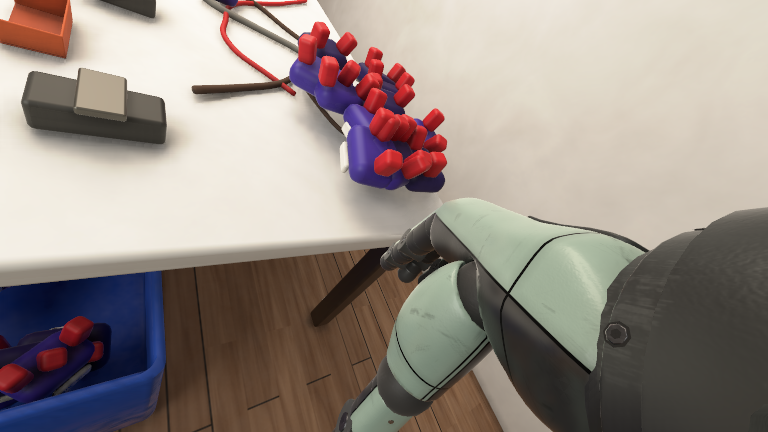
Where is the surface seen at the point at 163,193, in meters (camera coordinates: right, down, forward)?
(-0.315, -0.032, 0.409)

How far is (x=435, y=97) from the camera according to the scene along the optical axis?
1657 millimetres

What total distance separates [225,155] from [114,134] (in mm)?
145

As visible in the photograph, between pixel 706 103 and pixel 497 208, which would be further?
pixel 706 103

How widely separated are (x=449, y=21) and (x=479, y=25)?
0.21 meters

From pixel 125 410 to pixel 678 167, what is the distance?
1.63m

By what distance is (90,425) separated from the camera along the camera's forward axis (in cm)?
59.7

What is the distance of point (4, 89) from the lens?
1.245 ft

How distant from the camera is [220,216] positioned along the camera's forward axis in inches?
17.12

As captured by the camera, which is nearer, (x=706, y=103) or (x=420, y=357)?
(x=420, y=357)

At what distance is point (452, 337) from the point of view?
0.08 meters

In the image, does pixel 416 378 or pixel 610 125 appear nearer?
pixel 416 378

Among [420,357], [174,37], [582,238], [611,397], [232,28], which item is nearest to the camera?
[611,397]

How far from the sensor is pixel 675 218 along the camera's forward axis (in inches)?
36.42

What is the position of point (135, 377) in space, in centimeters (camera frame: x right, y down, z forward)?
(-43.1, 28.0, 49.7)

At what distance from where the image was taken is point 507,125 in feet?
4.39

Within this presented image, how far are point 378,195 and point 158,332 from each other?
20.46 inches

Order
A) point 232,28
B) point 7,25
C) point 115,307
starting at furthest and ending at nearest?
point 115,307 → point 232,28 → point 7,25

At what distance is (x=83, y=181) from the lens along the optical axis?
363mm

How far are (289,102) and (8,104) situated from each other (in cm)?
45.5

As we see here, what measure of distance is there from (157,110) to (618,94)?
136.0 cm

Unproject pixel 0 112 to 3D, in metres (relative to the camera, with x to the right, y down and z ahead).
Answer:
(-0.483, -0.130, 0.360)

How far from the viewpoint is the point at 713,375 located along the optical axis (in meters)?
0.03
